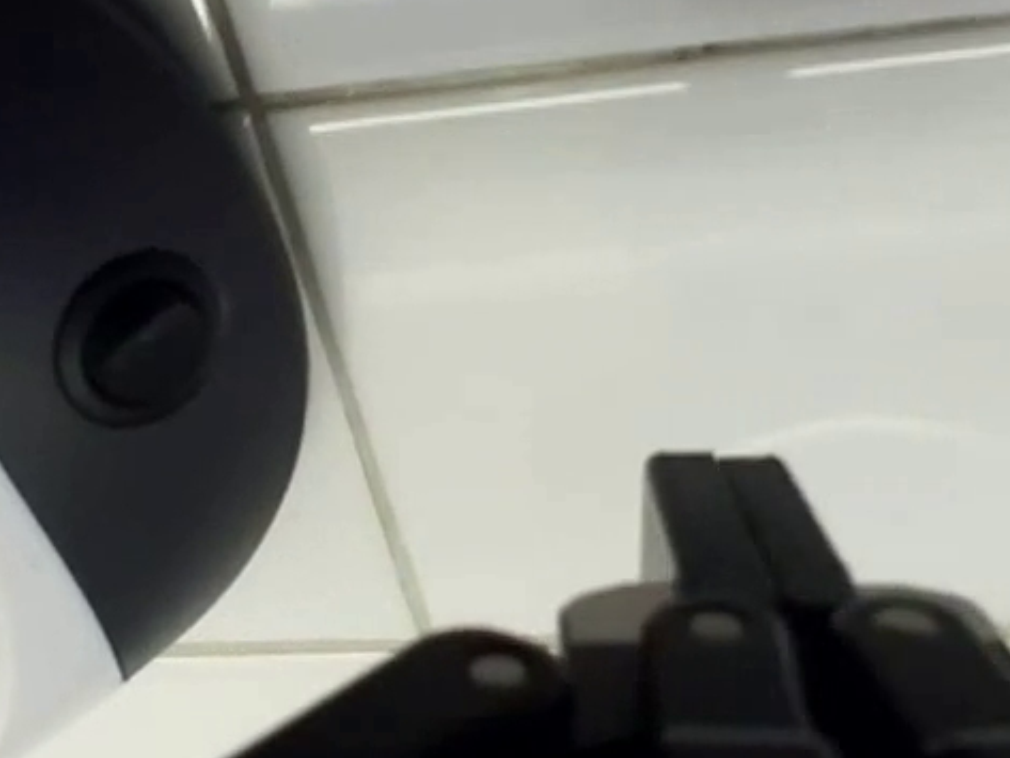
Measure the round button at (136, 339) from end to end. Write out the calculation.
Physical span: about 2.4 cm
Edge pixels: (109, 426), (164, 251)
Apparent span = sqrt((164 - 109)^2 + (426 - 251)^2) = 183 px
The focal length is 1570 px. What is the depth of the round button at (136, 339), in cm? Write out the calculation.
Distance = focal length * physical span / apparent span = 1570 * 2.4 / 183 = 20.6 cm
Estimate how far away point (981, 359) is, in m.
0.225
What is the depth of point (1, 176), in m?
0.188
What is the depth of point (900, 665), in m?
0.122
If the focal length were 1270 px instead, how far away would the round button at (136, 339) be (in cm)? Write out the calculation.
Distance = focal length * physical span / apparent span = 1270 * 2.4 / 183 = 16.7 cm
